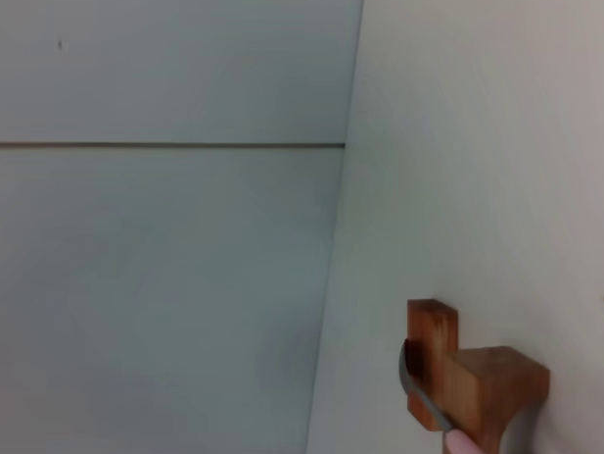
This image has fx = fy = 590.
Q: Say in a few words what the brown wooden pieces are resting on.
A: a plain white surface
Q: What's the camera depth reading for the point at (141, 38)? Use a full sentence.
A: The point at (141, 38) lies at roughly 44.3 cm from the camera.
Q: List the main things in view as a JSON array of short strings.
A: ["wooden blocks", "grey utensil with a pink end", "white surface", "grey panelled wall"]
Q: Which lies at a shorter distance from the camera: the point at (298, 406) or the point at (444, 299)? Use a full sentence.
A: Looking at the point at (298, 406) and the point at (444, 299), what sits nearer the lens is the point at (444, 299).
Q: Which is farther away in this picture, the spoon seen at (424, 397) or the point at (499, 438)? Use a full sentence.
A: Of the two, the spoon seen at (424, 397) and the point at (499, 438), the farther is the spoon seen at (424, 397).
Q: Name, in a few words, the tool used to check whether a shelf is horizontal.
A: a spirit level
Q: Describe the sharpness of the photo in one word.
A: soft
